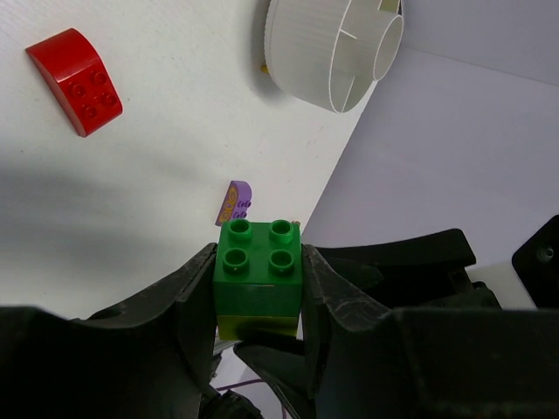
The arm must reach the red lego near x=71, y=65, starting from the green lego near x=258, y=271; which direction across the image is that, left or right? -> Left.
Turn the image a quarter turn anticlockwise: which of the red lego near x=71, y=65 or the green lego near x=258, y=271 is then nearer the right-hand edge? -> The green lego.
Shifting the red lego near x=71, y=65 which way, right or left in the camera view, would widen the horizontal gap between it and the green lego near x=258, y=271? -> Left.
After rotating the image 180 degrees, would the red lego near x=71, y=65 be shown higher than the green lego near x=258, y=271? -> No.
